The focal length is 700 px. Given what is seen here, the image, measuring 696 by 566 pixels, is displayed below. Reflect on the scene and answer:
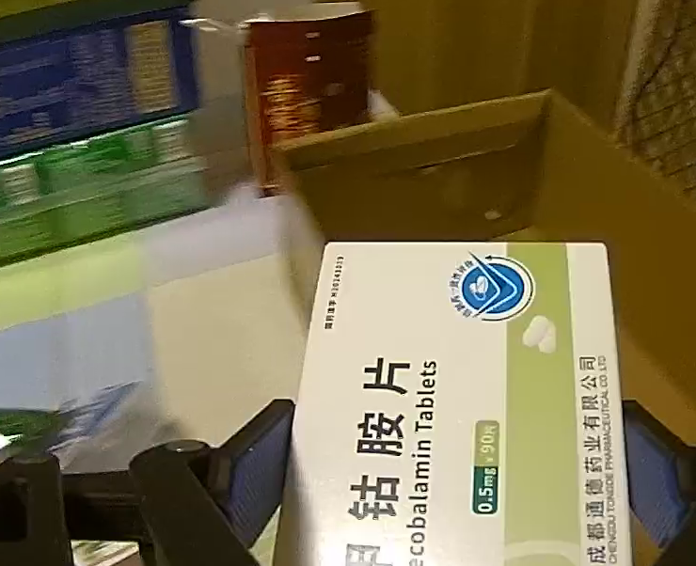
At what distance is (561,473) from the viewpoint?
12.3 cm

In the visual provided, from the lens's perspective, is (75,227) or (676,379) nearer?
(676,379)

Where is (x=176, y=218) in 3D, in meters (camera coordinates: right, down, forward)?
(-0.149, -0.054, 0.595)

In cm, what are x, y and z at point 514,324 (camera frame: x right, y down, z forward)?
(3.4, 0.9, 14.3)

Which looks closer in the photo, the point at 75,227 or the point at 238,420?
the point at 238,420

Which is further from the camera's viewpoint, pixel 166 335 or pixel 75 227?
pixel 75 227

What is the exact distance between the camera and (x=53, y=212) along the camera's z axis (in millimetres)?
539

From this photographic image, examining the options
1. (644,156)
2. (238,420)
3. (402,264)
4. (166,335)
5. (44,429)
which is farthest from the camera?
(644,156)

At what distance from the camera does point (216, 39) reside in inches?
19.79

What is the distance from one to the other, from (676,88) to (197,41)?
2.072ft

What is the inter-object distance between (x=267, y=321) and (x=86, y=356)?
5.37 inches

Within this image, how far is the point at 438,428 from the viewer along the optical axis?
132mm

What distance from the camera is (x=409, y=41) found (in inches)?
32.09

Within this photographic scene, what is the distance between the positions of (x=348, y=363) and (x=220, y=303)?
38.5cm

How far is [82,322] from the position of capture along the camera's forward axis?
50.6 cm

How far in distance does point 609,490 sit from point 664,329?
1.162 feet

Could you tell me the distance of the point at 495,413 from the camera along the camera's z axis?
0.433ft

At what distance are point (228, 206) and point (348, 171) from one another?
0.17 meters

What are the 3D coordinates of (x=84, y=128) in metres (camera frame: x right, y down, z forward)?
(-0.210, -0.117, 0.515)

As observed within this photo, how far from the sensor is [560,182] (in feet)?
1.67

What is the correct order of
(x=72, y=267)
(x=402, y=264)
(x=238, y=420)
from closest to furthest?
(x=402, y=264)
(x=238, y=420)
(x=72, y=267)

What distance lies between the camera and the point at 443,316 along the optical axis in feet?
0.49

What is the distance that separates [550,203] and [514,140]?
64 mm
